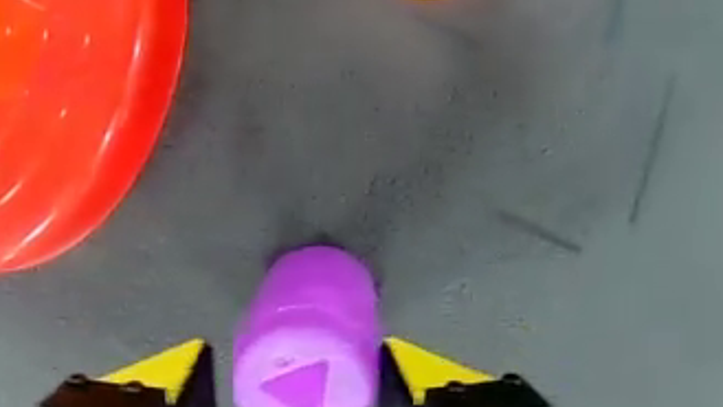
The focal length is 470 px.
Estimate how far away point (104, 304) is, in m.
0.14
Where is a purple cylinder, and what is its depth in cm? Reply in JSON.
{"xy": [310, 331], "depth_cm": 8.6}
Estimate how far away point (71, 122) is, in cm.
11.5
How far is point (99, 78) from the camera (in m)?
0.12
